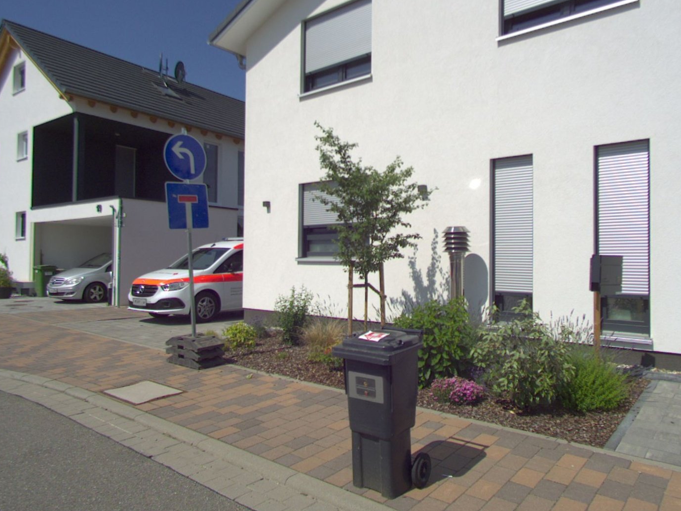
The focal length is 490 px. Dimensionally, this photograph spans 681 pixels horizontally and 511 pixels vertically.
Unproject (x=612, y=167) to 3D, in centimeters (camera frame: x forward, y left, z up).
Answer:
(579, -328, 103)

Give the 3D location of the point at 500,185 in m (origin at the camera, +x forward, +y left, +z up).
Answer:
(6.72, -2.22, 0.94)

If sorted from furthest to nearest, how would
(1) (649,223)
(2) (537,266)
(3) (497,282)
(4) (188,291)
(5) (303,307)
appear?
(4) (188,291) → (5) (303,307) → (3) (497,282) → (2) (537,266) → (1) (649,223)

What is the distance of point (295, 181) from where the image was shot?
9.20m

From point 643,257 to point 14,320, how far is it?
11.9 m

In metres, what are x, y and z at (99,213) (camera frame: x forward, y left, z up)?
(14.77, 7.11, 1.23)

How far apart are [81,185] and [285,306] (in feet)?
34.3

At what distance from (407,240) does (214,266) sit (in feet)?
24.9

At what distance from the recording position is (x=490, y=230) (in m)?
6.71

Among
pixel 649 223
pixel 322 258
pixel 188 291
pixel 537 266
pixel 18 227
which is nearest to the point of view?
pixel 649 223

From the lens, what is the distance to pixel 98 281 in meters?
14.8

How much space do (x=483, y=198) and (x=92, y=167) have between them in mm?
17486

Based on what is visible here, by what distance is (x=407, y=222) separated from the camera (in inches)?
253

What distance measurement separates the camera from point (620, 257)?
573cm

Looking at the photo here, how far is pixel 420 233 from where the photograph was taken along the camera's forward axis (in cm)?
627

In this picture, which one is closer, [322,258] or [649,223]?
[649,223]

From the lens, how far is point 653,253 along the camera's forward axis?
18.1 feet

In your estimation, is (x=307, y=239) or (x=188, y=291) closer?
(x=307, y=239)

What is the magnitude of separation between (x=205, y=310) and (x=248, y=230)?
6.07ft

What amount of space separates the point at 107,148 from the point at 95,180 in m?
1.39

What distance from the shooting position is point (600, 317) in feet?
18.9

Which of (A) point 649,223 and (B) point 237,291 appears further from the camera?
(B) point 237,291

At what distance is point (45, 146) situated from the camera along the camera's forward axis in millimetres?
18120
